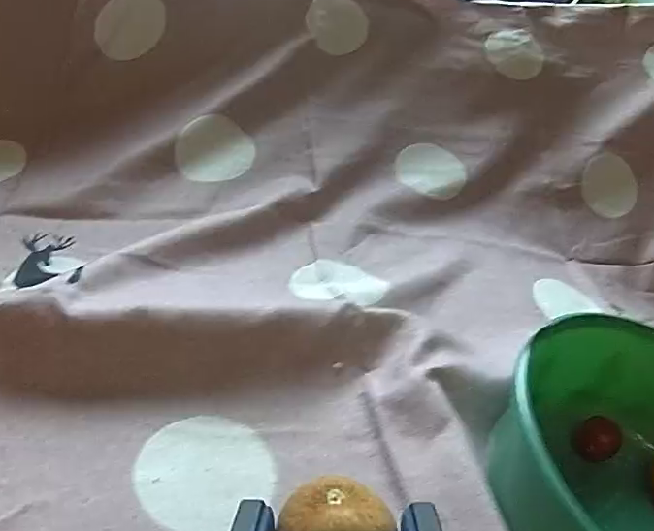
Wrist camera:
In this picture, how far from the camera is the point at (118, 296)? Measure in centimetres. As far as I can tell, the point at (118, 296) is 31.3 centimeters from the camera.
Estimate, in the real 3D scene, the distance from the point at (46, 127) to the point at (118, 296). Measure in centimetres. From the point at (46, 127) to the point at (118, 296) it is 25.9 centimeters.
How much distance separates the camera from the point at (124, 171)? Measure in centimetres. The point at (124, 171) appears at a camera distance of 44.3 centimeters.
